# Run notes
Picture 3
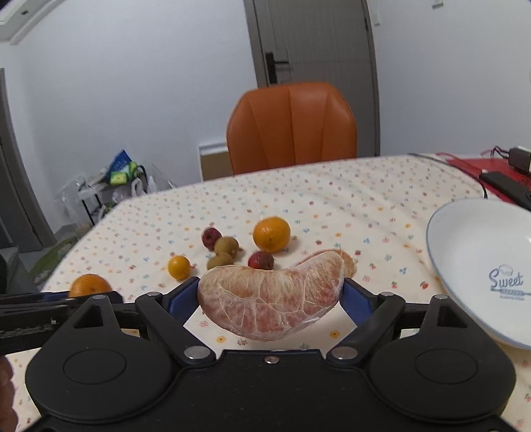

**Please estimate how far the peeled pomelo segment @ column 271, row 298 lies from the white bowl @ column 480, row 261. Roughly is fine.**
0.2 m

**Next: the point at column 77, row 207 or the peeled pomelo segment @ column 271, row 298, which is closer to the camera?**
the peeled pomelo segment @ column 271, row 298

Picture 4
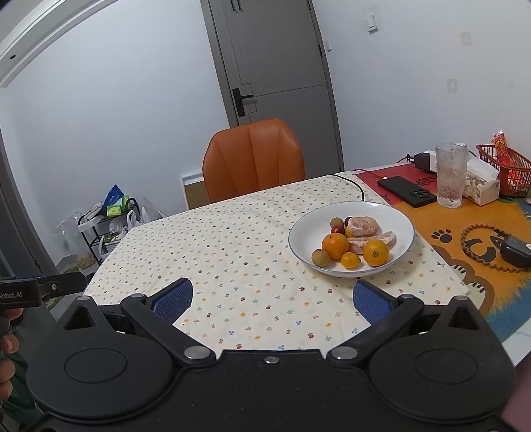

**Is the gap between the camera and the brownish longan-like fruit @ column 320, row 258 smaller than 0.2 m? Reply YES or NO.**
NO

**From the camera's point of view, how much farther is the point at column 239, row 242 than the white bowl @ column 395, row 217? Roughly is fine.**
0.1 m

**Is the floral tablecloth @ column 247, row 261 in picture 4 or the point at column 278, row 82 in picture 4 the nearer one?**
the floral tablecloth @ column 247, row 261 in picture 4

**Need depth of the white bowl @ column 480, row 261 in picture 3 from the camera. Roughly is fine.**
0.2 m

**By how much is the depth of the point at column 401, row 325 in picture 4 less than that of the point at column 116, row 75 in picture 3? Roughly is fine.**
1.4 m

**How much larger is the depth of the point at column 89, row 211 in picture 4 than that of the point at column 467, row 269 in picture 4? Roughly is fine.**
1.8 m

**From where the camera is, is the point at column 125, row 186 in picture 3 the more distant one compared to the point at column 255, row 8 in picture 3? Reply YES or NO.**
YES

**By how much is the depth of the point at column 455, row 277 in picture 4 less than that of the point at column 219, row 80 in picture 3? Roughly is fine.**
1.3 m

